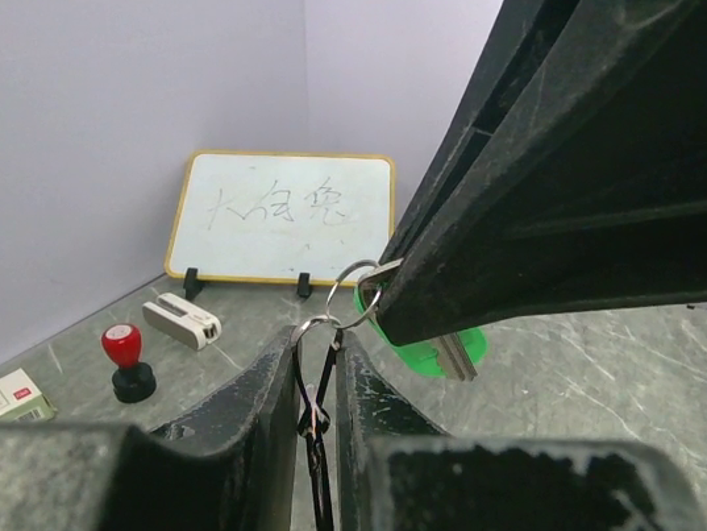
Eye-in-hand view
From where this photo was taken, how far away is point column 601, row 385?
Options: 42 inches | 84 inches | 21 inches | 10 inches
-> 21 inches
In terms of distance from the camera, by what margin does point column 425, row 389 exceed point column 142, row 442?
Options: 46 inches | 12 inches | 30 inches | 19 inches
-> 19 inches
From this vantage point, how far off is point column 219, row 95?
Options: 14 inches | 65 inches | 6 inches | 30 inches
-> 30 inches
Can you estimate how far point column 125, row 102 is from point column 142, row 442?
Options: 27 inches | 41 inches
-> 27 inches
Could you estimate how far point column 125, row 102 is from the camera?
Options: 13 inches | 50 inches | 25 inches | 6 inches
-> 25 inches
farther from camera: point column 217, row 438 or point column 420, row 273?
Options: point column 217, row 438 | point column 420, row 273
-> point column 420, row 273
